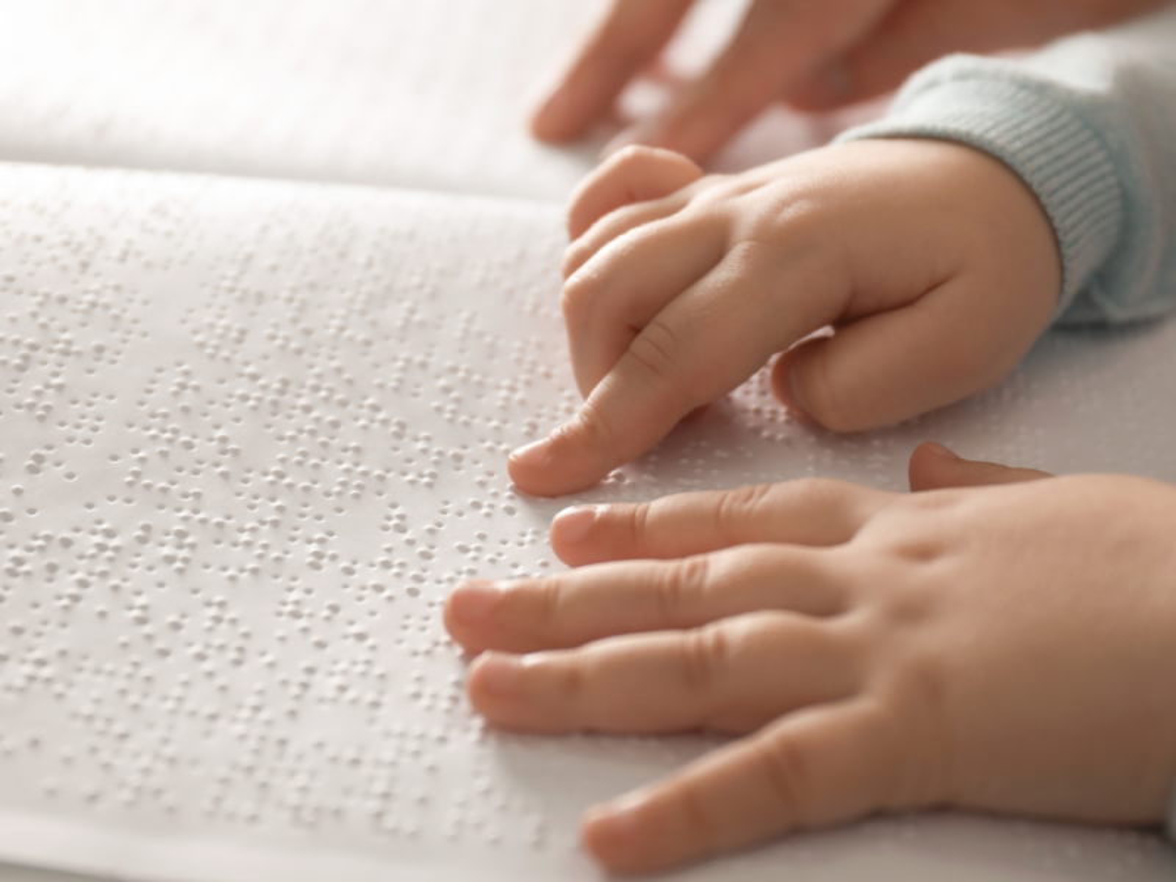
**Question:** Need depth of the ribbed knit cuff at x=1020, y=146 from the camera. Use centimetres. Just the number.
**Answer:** 21.3

